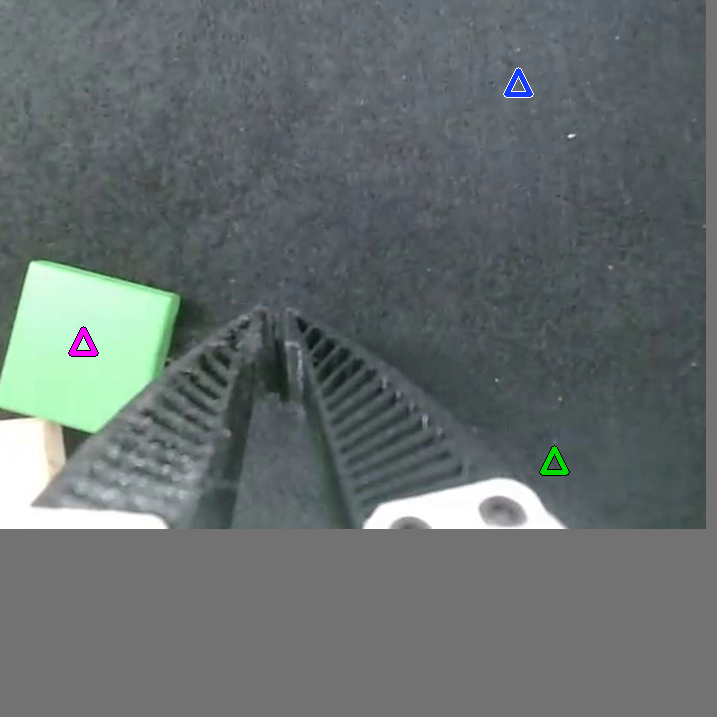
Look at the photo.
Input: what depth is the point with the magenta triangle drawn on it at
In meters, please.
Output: ~0.135 m
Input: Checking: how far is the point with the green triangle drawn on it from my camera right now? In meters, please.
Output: ~0.141 m
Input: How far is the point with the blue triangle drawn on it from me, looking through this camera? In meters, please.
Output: ~0.141 m
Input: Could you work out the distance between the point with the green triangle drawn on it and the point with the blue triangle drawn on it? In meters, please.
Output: ~0.089 m
